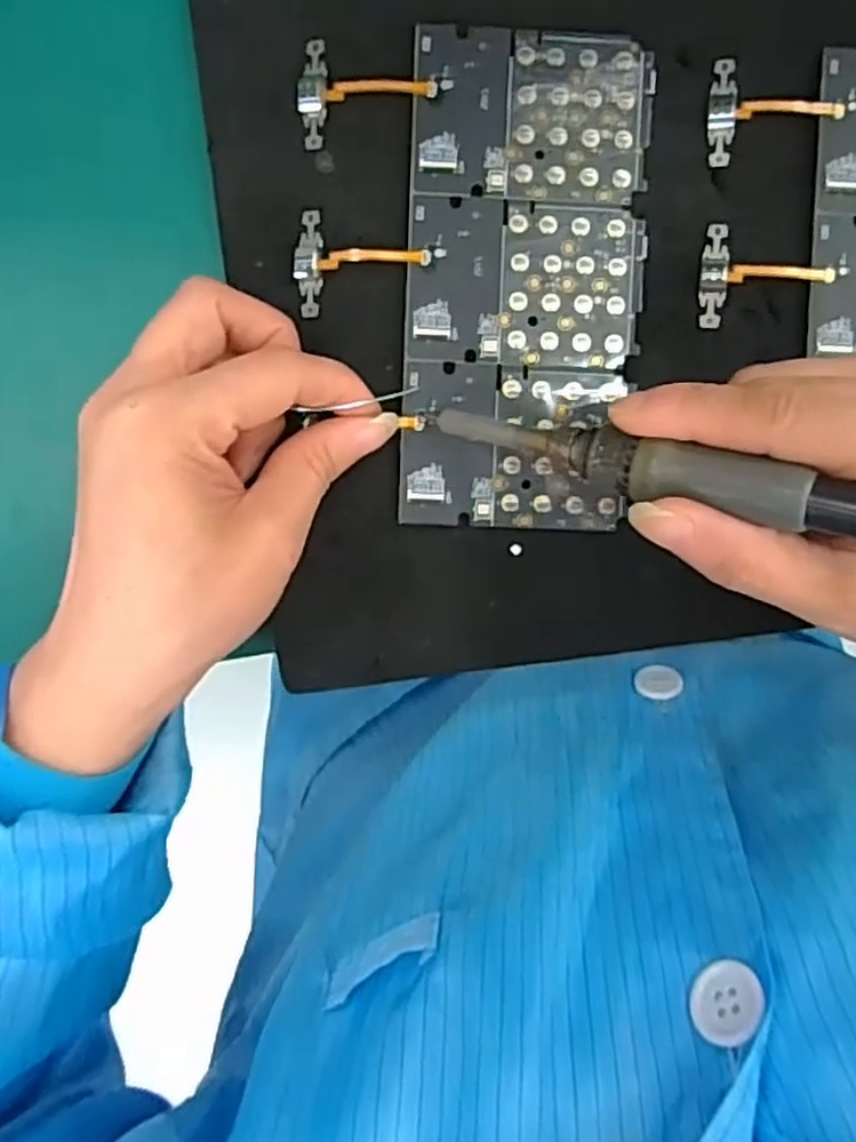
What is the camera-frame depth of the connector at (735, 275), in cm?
27.0
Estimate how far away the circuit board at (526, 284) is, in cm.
26.7
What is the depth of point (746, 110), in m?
0.265
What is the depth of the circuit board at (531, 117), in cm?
26.3
